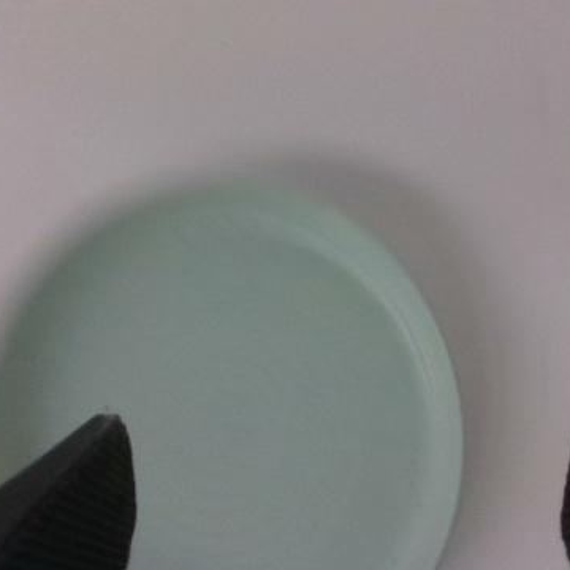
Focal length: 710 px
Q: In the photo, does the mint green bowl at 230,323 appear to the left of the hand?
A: yes
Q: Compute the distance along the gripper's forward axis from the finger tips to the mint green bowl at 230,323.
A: Around 151 millimeters to go.
